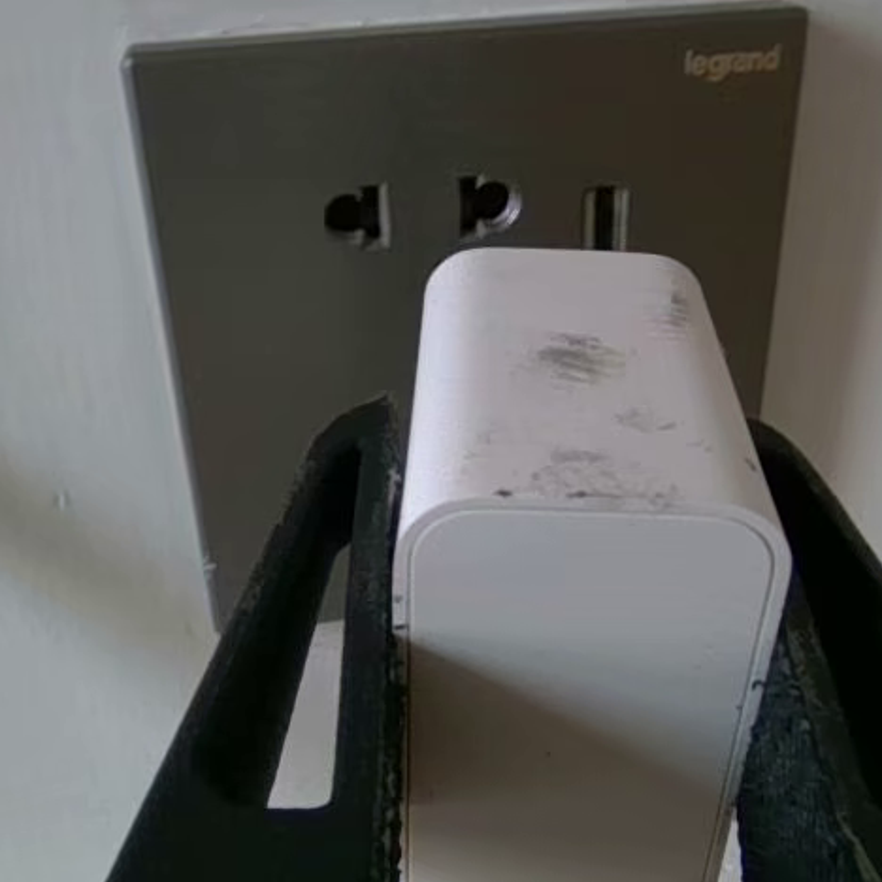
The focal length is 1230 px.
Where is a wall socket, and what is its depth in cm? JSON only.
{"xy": [345, 306], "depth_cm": 16.7}
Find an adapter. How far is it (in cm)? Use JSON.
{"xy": [587, 630], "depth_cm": 9.6}
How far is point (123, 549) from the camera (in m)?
0.191
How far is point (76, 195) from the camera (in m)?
0.162
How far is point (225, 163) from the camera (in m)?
0.154
